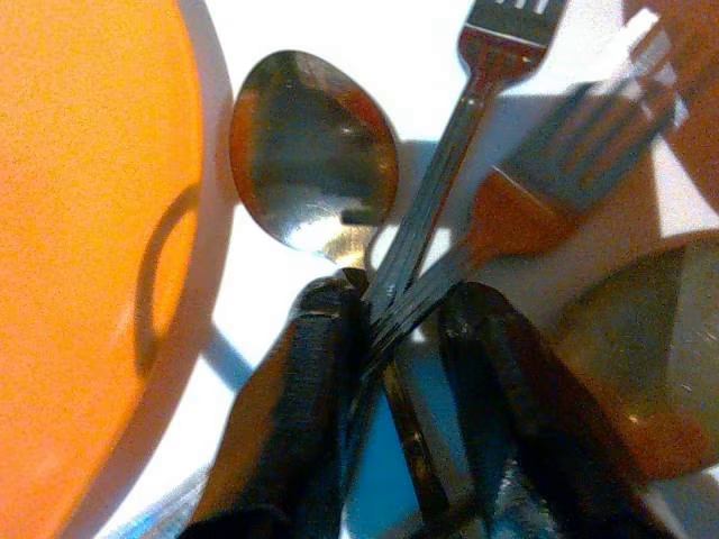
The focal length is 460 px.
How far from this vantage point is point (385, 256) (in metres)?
0.103

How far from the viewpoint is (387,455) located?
3.66 inches

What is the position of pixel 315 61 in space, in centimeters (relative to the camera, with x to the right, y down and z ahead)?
(-1.1, -5.0, 11.2)

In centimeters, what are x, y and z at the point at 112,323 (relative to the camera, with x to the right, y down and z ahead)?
(-5.3, 1.3, 9.8)

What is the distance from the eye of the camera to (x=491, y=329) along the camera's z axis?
78mm

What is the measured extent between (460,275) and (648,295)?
38 millimetres

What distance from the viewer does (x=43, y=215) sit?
10.2 centimetres

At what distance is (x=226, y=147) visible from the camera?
0.104 meters

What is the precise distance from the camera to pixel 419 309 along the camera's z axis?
0.099 metres

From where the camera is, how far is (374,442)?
94mm

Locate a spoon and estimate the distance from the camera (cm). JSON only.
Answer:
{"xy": [309, 153], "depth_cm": 10.6}

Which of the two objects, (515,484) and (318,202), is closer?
(515,484)

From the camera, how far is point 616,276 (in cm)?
9.6

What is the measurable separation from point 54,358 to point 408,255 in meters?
0.079

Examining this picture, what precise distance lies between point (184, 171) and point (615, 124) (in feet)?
0.316

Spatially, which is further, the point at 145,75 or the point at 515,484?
the point at 145,75

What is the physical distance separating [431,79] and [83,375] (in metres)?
0.103
